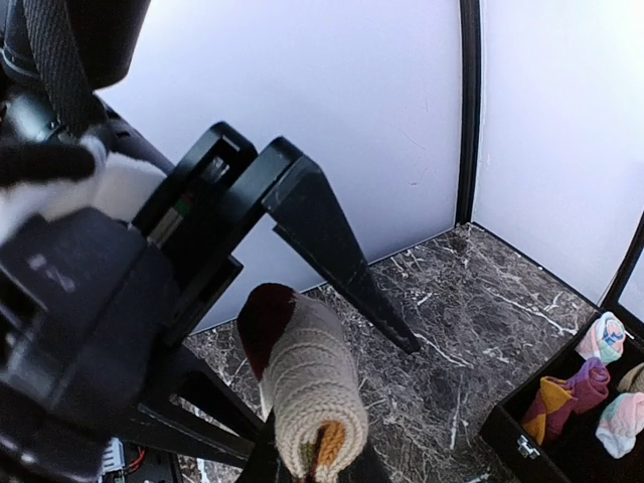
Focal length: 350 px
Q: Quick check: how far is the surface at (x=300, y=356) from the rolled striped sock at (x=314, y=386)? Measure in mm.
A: 13
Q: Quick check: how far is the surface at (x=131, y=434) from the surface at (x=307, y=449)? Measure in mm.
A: 68
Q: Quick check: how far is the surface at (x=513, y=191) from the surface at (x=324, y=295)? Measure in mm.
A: 443
